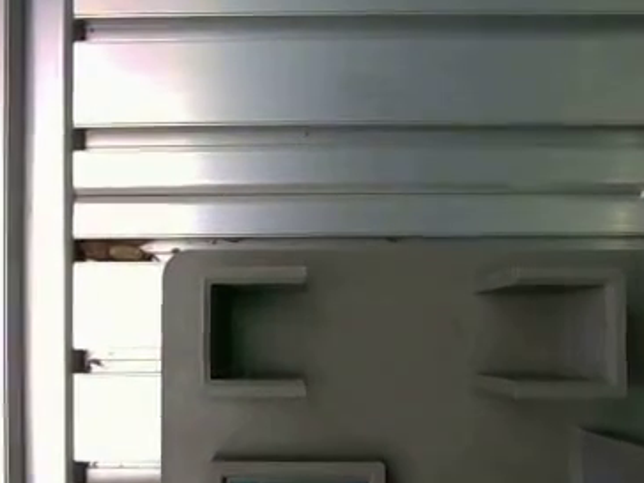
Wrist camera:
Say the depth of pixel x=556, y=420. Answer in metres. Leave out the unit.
0.245
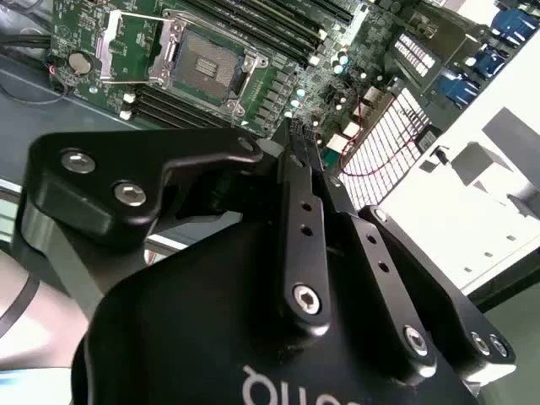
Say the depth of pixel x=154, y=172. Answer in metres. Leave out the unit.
0.083
